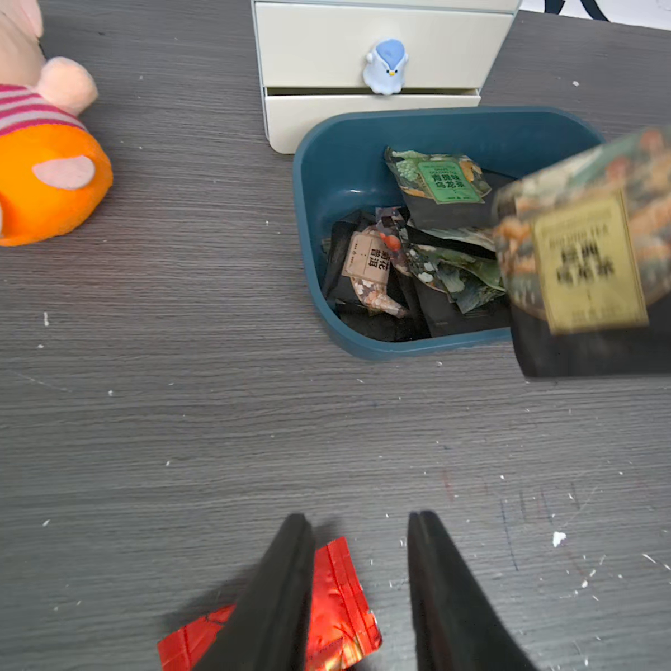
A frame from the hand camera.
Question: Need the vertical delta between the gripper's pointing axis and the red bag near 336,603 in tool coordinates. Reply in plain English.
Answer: Shift 12.9 cm down to line up.

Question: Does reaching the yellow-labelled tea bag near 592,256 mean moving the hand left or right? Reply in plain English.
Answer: Right.

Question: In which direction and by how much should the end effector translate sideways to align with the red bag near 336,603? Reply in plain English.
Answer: It's 0.8 cm to the left.

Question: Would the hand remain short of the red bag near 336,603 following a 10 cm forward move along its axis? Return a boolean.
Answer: False

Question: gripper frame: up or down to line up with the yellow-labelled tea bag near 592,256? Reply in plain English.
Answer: It's up in the gripper's frame.

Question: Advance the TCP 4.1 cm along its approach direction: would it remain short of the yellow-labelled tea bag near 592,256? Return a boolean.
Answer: True

